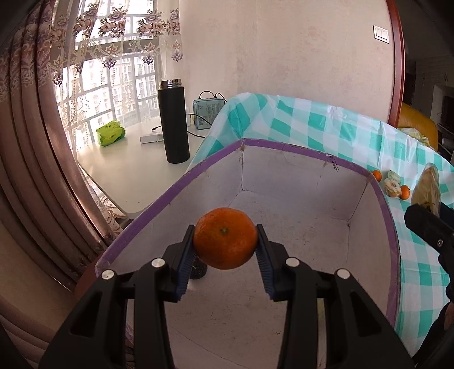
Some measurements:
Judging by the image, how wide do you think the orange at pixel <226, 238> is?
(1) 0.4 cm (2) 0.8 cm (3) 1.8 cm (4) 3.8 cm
4
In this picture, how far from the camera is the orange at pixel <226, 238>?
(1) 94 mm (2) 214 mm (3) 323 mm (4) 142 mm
1
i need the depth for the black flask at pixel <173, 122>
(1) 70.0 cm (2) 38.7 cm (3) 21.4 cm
2
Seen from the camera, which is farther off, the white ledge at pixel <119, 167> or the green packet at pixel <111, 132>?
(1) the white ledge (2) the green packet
2
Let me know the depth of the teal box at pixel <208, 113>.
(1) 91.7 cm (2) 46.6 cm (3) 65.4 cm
3
